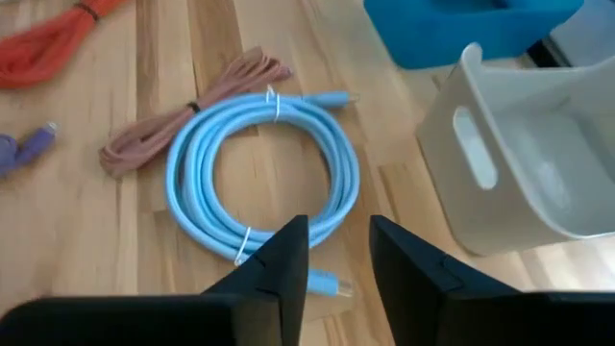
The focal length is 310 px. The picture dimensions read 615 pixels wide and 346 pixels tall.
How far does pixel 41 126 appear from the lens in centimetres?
21.4

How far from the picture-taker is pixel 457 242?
0.23 meters

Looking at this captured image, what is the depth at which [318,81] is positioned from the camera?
278 millimetres

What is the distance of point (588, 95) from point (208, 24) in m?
0.35

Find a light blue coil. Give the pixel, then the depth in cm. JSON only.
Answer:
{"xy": [188, 173], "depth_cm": 19.9}

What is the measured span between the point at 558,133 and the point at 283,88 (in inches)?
10.38

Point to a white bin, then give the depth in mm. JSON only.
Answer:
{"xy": [538, 164], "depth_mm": 274}

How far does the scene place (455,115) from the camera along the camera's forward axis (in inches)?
8.39

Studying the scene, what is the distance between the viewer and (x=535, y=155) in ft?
0.91

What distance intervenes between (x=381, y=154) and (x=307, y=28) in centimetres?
15.1

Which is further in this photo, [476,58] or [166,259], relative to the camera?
[476,58]

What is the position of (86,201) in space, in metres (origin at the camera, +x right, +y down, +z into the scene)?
(-0.145, 0.018, 0.197)

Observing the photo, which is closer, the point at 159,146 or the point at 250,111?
the point at 159,146

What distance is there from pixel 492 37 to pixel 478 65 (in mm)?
95

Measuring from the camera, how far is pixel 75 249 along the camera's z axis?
18.4cm

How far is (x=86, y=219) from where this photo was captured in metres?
0.19

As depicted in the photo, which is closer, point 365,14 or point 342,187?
point 342,187

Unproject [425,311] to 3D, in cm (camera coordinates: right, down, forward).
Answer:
(2.4, 2.9, 6.5)

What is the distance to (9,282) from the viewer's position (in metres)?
0.17
